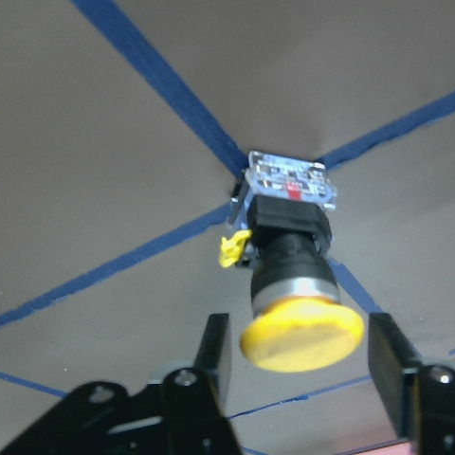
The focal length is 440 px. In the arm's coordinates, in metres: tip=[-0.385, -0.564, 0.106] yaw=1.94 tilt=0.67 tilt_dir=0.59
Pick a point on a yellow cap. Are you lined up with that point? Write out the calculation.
Yellow cap: at (300, 336)
Spot straight below the gripper: (300, 333)
Offset right in the image ~ -0.002 m
Offset up in the image ~ 0.007 m
Image right, in the arm's axes = (cos(yaw), sin(yaw)) = (cos(1.94), sin(1.94)) = (-0.361, 0.933)
Image up, in the arm's axes = (-sin(yaw), cos(yaw)) = (-0.933, -0.361)
Move = offset right * image right + offset up * image up = -0.002 * (-0.361, 0.933) + 0.007 * (-0.933, -0.361) = (-0.006, -0.004) m
New position = tip + move = (-0.385, -0.564) + (-0.006, -0.004) = (-0.391, -0.568) m
Length of the move = sqrt((-0.006)**2 + (-0.004)**2) = 0.007 m
Lined up (within 0.02 m)? 0.007 < 0.02, so yes
